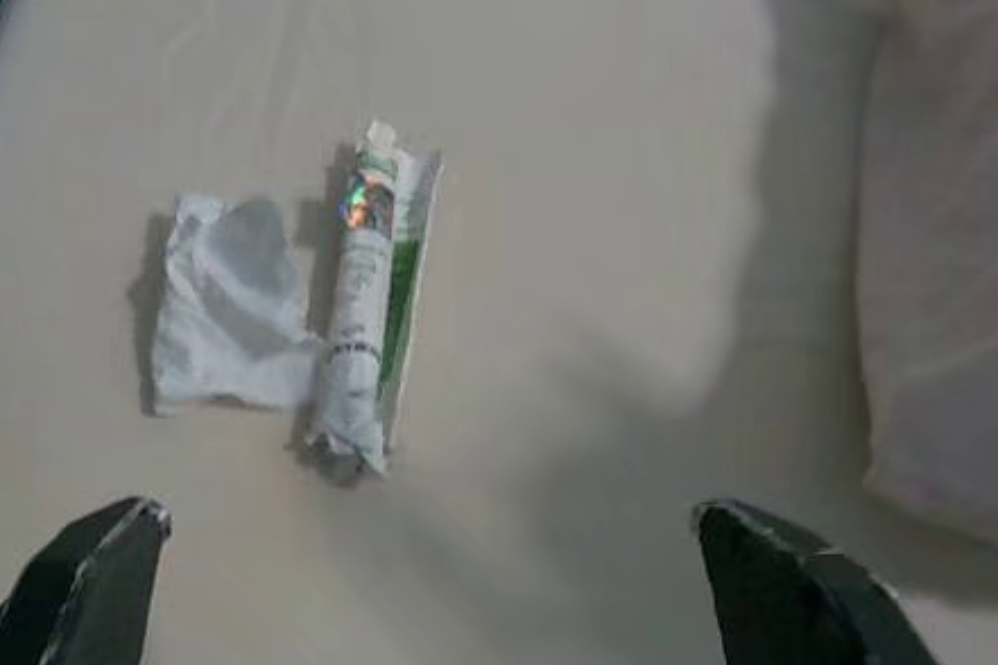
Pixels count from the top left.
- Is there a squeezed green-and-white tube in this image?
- yes
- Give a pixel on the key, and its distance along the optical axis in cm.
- key not visible
